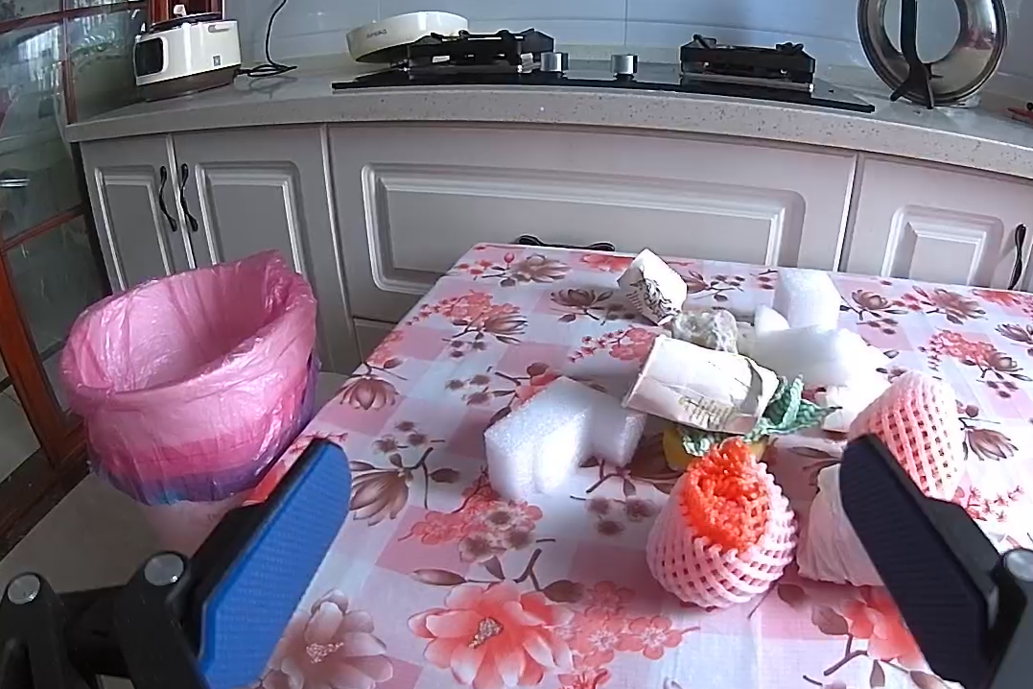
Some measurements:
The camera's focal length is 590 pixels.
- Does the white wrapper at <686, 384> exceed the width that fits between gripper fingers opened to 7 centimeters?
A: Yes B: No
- B
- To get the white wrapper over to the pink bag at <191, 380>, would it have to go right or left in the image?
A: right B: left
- B
